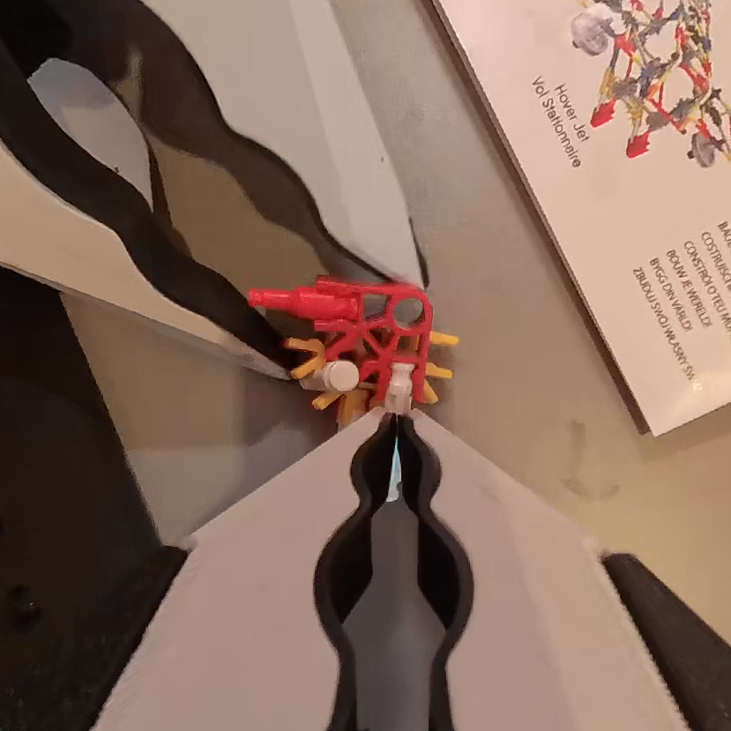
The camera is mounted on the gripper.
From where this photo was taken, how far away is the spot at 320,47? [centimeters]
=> Around 12.2 centimeters.
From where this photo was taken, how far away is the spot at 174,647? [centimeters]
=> Around 7.7 centimeters.
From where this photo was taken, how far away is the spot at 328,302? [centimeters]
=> Around 14.5 centimeters.
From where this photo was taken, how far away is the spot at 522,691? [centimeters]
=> Around 7.0 centimeters.
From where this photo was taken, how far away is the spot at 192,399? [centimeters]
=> Around 17.8 centimeters.
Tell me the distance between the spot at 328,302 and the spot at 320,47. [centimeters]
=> Approximately 4.3 centimeters.
